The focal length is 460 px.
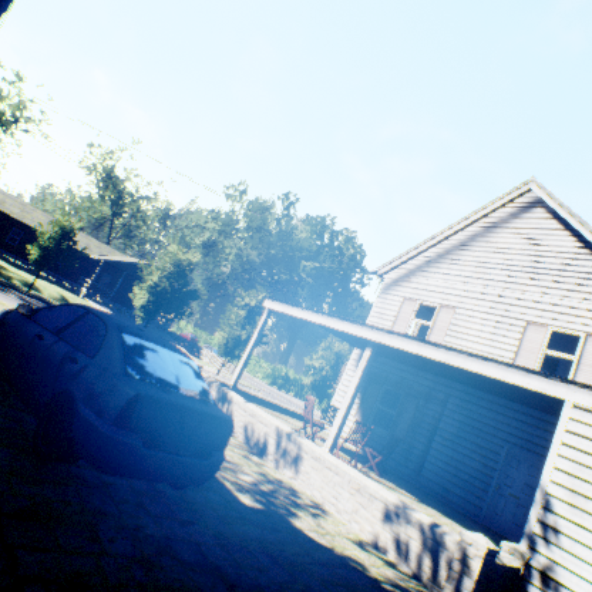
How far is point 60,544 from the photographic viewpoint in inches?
150

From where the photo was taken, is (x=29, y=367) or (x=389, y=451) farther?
(x=389, y=451)

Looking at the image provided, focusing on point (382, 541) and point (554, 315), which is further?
point (554, 315)

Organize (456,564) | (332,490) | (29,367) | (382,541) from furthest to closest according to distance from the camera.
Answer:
(332,490) → (382,541) → (456,564) → (29,367)

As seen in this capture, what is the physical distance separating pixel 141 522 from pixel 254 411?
6722 mm

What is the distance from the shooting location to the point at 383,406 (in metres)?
16.8

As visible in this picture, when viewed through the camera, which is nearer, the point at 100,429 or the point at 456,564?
the point at 100,429

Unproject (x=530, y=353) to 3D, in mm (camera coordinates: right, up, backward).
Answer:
(7204, -1746, -13861)

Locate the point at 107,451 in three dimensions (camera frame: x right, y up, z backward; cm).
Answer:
(-188, -155, -475)

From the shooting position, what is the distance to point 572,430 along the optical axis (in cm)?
786

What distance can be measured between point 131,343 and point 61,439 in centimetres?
126

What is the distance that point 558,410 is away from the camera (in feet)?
38.2

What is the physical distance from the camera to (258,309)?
31.1m

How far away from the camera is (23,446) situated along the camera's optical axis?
5.28m

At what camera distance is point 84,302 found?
4310cm

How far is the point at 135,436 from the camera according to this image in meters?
4.91

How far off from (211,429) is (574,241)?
540 inches

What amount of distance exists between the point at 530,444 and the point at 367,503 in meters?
7.04

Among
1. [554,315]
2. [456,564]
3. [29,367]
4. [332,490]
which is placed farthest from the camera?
[554,315]

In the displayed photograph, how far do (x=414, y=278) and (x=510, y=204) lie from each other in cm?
453

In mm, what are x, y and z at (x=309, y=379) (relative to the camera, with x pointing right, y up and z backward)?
(1111, -6279, -35182)

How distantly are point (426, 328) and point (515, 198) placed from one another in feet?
24.2

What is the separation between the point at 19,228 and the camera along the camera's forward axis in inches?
1866
